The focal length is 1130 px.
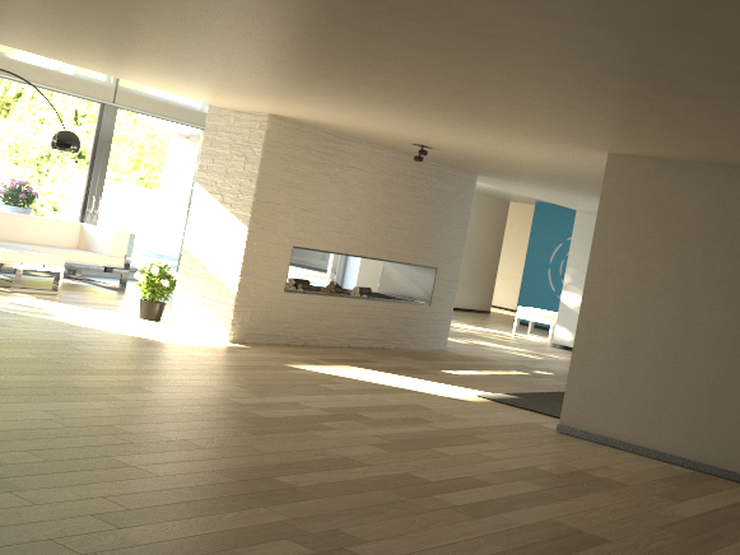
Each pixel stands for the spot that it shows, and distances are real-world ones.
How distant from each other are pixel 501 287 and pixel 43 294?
50.8ft

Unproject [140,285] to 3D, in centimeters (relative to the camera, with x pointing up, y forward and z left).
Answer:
(-8, 990, 203)

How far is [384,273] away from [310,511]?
8.05m

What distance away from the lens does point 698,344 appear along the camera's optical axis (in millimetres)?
7465

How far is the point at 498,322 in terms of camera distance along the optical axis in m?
19.6

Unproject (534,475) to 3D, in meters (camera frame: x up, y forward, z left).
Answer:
(-1.05, 6.17, -0.87)

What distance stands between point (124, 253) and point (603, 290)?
607cm

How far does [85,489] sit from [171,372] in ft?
10.3

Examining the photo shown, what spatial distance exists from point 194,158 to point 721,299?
868 cm

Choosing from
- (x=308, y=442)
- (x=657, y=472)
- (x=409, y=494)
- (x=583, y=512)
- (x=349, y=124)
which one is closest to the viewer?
(x=409, y=494)

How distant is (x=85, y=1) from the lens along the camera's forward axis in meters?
5.20

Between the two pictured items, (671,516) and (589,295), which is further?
(589,295)

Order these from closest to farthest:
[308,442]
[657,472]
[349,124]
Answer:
1. [308,442]
2. [657,472]
3. [349,124]

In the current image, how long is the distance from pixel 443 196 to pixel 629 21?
822 centimetres

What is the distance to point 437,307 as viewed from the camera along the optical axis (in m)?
12.2

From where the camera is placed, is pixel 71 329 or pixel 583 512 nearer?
pixel 583 512

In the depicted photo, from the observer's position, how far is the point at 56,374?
637cm

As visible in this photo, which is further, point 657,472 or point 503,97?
point 657,472

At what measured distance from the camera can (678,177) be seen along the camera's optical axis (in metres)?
7.60

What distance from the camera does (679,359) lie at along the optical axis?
7528mm

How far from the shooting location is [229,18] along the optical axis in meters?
4.99

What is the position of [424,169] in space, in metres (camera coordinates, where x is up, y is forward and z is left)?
(1.10, 11.55, -0.55)

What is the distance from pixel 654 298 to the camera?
25.1 ft
